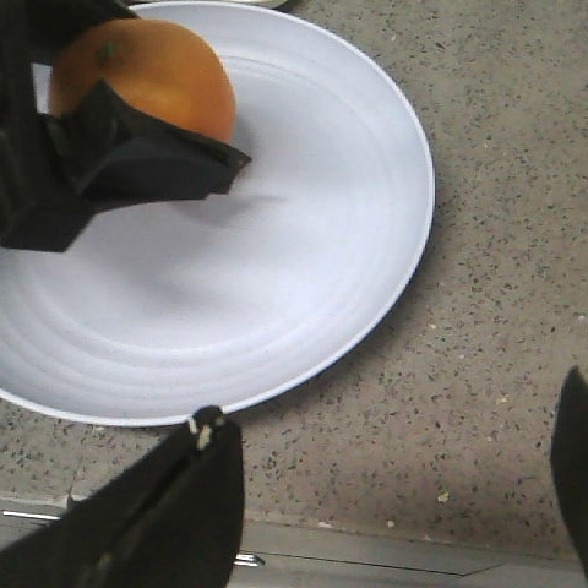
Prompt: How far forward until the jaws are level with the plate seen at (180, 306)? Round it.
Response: 15 centimetres

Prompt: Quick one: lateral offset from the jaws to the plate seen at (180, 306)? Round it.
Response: left 9 centimetres

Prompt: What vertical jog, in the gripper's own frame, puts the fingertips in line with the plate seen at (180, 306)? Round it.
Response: down 3 centimetres

